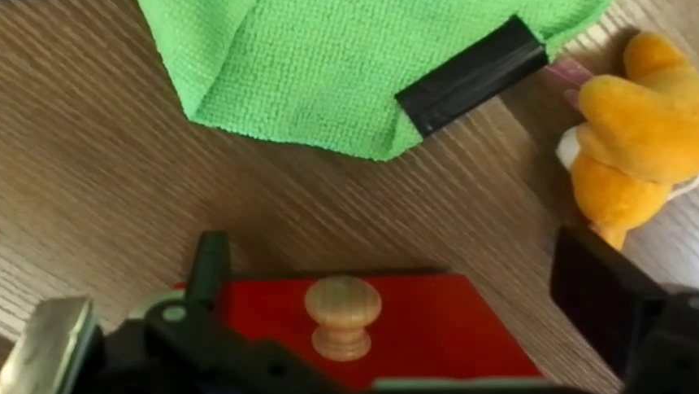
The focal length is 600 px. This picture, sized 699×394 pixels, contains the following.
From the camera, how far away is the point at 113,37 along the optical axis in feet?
0.64

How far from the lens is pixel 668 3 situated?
0.22 metres

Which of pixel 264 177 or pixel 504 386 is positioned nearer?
pixel 504 386

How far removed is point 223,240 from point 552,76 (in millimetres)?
144

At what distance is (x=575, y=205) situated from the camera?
0.805 ft

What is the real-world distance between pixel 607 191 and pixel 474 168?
46mm

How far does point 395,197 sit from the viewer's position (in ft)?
0.77

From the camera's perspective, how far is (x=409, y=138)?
218 mm

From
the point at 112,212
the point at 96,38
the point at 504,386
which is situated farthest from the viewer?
the point at 112,212

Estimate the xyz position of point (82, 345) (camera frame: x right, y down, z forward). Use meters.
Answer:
(-0.046, 0.026, 0.099)

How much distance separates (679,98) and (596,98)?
0.082 feet

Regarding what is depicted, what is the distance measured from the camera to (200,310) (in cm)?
11.4

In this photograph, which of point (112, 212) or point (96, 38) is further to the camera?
point (112, 212)

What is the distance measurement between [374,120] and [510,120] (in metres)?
0.05

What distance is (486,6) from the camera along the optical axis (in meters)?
0.21

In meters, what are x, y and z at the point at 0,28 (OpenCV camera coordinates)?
(-0.117, -0.057, 0.190)

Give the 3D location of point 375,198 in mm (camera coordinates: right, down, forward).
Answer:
(10, 0, 233)

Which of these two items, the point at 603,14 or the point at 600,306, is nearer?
the point at 600,306

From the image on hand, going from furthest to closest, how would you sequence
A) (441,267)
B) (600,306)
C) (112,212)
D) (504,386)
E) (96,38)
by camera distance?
(441,267), (112,212), (96,38), (600,306), (504,386)

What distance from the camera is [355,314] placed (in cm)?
19.1

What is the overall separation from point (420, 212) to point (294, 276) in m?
0.06

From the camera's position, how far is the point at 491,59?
0.687ft

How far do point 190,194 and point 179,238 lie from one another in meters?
0.02
